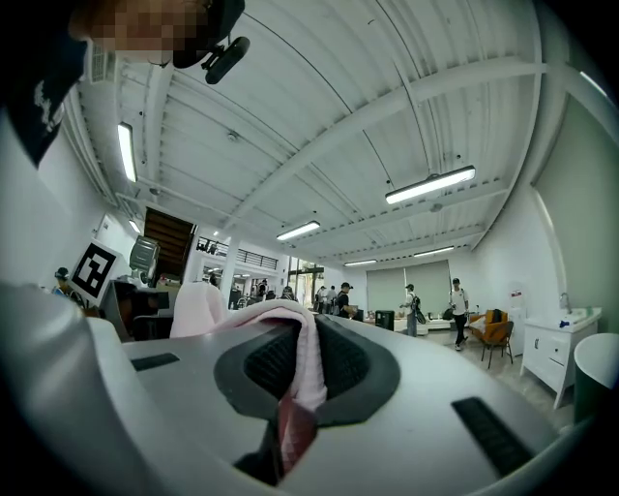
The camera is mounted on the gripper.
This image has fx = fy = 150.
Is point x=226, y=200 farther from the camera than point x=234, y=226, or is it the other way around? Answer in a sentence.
The farther one is point x=234, y=226.
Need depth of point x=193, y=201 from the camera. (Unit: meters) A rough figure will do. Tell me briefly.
2.4 meters.
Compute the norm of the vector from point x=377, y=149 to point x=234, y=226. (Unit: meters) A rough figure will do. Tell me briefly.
Somewhere around 3.6 meters.
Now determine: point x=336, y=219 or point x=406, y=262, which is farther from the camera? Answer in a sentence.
Point x=406, y=262 is further away.
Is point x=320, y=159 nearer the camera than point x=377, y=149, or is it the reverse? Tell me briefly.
Point x=377, y=149.
